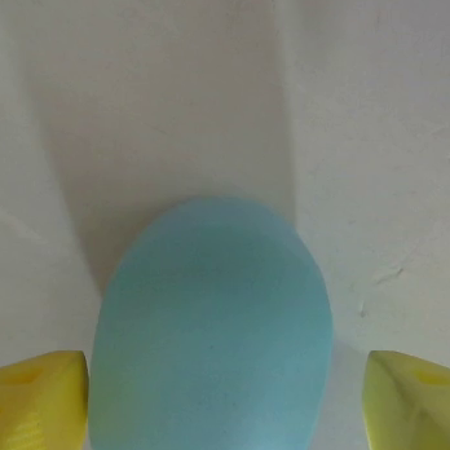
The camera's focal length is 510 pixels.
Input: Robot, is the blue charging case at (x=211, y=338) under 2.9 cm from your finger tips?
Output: Yes.
